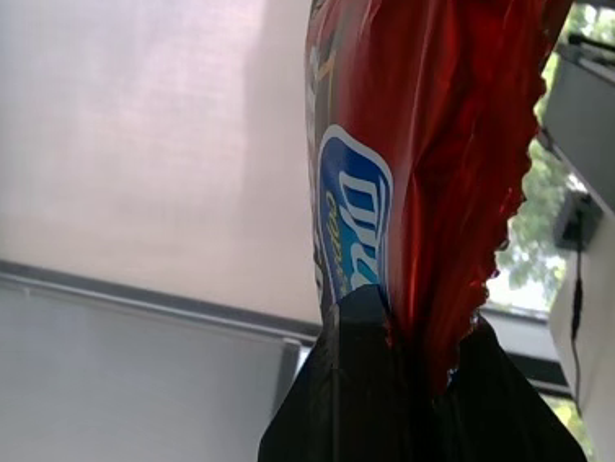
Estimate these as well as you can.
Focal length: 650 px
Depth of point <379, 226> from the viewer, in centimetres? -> Around 8 cm.
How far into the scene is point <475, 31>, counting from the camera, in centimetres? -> Around 6 cm.
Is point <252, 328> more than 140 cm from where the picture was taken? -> No.
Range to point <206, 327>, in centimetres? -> Around 97 cm.
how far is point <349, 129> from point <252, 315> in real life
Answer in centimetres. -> Around 94 cm.
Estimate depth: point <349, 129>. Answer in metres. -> Around 0.09 m.
